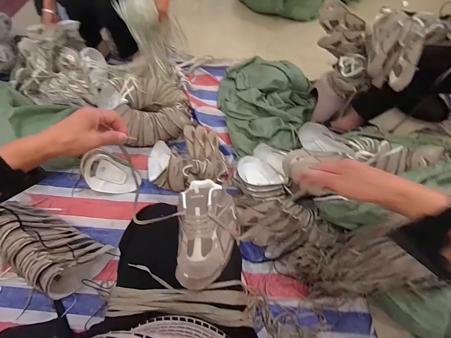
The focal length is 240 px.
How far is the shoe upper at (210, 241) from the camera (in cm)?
56.1
